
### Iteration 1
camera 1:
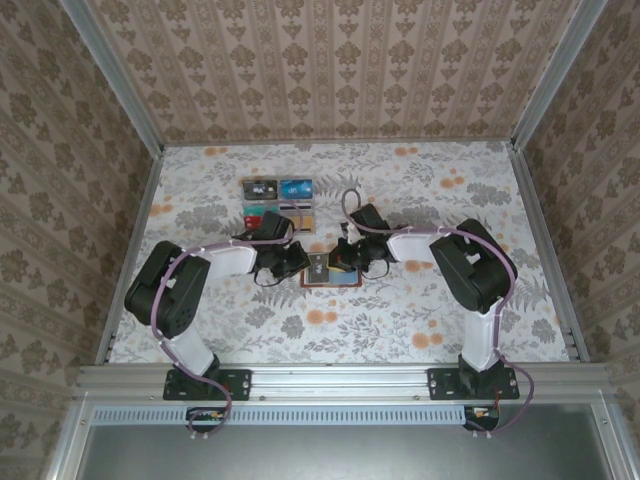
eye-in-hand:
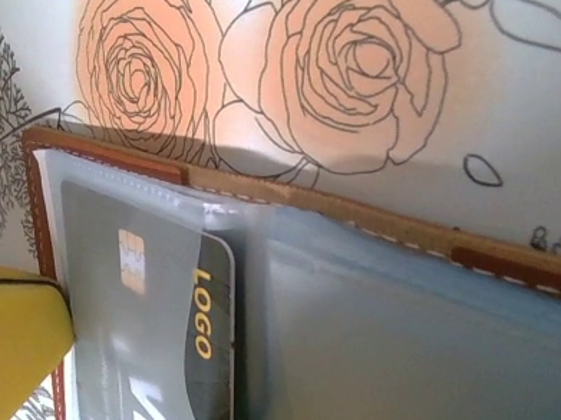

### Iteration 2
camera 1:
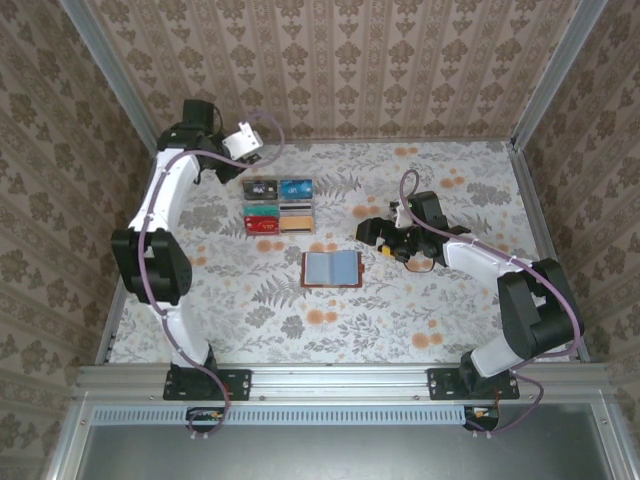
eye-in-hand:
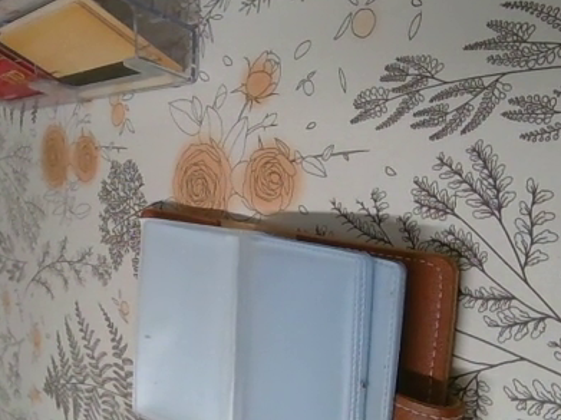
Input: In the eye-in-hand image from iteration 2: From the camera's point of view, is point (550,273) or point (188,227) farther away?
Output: point (188,227)
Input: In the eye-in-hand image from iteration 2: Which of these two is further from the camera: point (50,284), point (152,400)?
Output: point (50,284)
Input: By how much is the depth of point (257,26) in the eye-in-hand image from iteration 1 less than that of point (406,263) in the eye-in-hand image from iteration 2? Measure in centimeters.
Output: 9.3 cm
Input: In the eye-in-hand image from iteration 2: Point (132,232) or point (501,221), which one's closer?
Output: point (501,221)
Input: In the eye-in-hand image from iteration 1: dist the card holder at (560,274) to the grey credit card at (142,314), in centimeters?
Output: about 7.1 cm
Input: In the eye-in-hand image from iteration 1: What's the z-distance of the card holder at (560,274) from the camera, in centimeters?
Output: about 6.0 cm
